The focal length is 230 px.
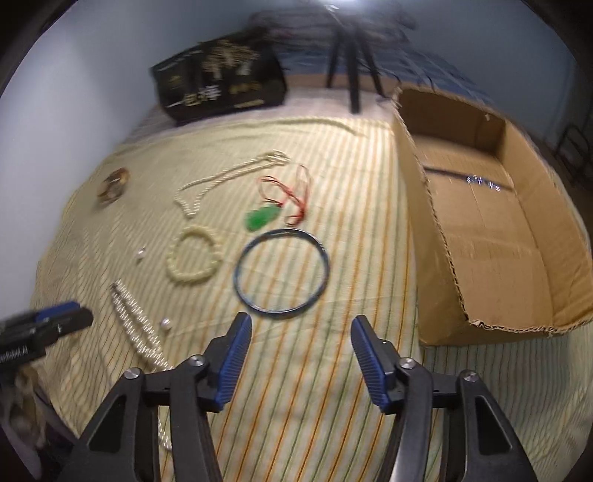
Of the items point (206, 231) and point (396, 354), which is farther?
point (206, 231)

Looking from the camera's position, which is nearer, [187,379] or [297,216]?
[187,379]

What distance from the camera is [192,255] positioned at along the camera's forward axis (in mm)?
188

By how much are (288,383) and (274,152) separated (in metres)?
0.229

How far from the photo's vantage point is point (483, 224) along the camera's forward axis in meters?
0.157

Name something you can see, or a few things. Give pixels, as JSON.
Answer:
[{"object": "bangle", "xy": [281, 270]}]

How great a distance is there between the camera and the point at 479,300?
5.01 inches

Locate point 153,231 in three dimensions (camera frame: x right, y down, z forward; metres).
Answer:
(-0.157, -0.028, 0.212)

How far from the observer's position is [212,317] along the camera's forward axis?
0.517 feet

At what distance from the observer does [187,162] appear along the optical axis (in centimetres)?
26.6

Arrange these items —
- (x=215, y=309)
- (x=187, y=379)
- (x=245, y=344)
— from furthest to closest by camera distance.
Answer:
(x=215, y=309), (x=245, y=344), (x=187, y=379)

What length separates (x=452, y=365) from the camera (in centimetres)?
11.6

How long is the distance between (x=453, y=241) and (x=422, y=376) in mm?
132

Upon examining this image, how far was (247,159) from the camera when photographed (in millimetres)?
244

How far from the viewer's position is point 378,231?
0.568ft

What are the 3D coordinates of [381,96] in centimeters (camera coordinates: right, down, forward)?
(14.8, -28.5, 31.2)

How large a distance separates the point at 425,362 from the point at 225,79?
44.7 centimetres

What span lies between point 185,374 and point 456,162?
29.4cm
